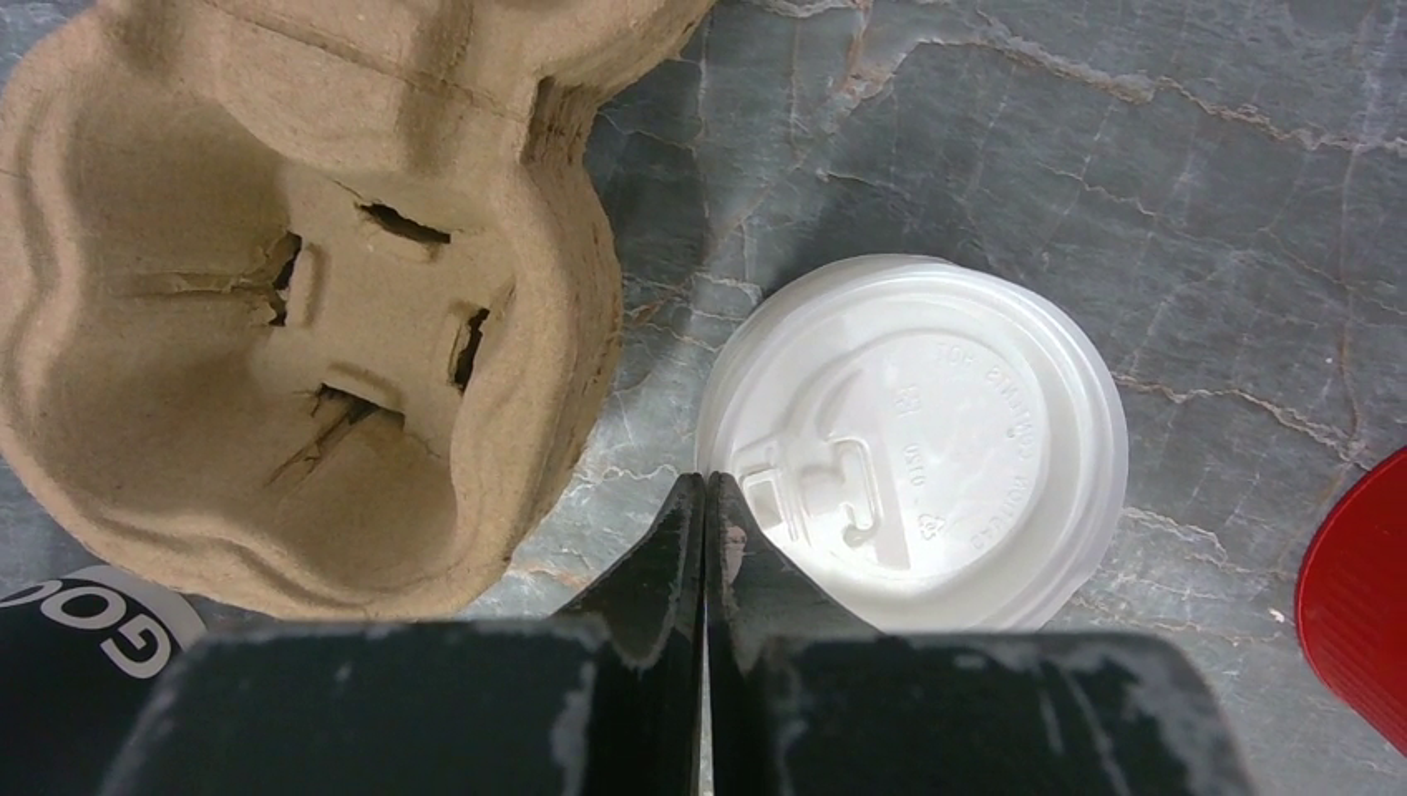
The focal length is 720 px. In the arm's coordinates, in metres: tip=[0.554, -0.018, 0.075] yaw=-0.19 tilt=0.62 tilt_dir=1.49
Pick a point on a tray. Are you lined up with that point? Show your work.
Tray: pixel (284, 317)
Spot straight below the gripper: (723, 413)
Error right in the image ≈ -0.102 m
Error up in the image ≈ 0.032 m
Image right, in the arm's axes = (cos(yaw), sin(yaw)) = (cos(-0.19), sin(-0.19)) = (0.982, -0.189)
Image up, in the arm's axes = (-sin(yaw), cos(yaw)) = (0.189, 0.982)
Move = error right × image right + error up × image up = -0.102 × (0.982, -0.189) + 0.032 × (0.189, 0.982) = (-0.094, 0.051) m
New position = tip + move = (0.554, -0.018) + (-0.094, 0.051) = (0.460, 0.033) m
Length of the move = √((-0.094)² + 0.051²) = 0.107 m
Lined up (within 0.02 m)? 0.107 ≥ 0.02, so no
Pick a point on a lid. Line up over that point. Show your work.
Lid: pixel (915, 450)
Spot straight below the gripper: (723, 413)
Error right in the image ≈ 0.045 m
Error up in the image ≈ 0.006 m (measured in the arm's xy plane; from this camera angle, the point appears below the landing spot)
Image right, in the arm's axes = (cos(yaw), sin(yaw)) = (cos(-0.19), sin(-0.19)) = (0.982, -0.189)
Image up, in the arm's axes = (-sin(yaw), cos(yaw)) = (0.189, 0.982)
Move = error right × image right + error up × image up = 0.045 × (0.982, -0.189) + 0.006 × (0.189, 0.982) = (0.045, -0.003) m
New position = tip + move = (0.554, -0.018) + (0.045, -0.003) = (0.599, -0.021) m
Length of the move = √(0.045² + (-0.003)²) = 0.045 m
Lined up before the move (within 0.02 m)? 0.045 ≥ 0.02, so no
